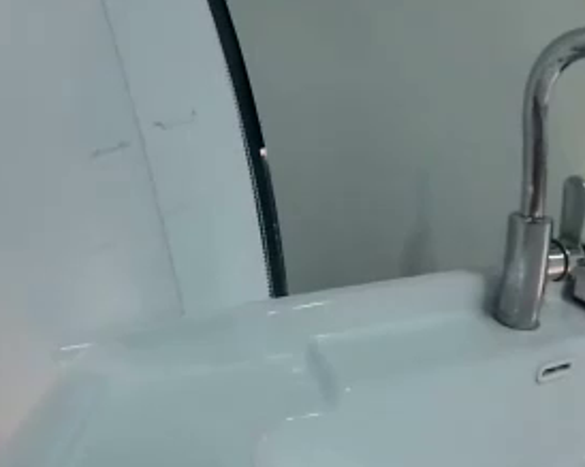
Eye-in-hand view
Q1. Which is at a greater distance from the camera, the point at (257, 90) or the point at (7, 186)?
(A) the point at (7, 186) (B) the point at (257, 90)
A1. (B) the point at (257, 90)

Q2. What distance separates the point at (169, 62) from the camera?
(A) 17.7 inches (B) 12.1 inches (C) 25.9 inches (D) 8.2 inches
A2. (B) 12.1 inches

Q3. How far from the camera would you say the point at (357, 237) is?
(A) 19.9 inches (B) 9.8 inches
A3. (A) 19.9 inches

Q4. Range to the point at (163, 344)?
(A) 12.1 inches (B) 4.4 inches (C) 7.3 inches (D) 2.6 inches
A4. (A) 12.1 inches

